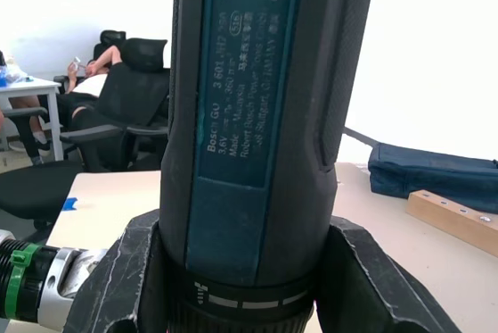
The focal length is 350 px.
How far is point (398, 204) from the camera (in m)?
0.568
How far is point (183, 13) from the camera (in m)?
0.060
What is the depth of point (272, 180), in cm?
6.1
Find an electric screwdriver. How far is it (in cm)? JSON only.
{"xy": [267, 39], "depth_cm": 5.6}
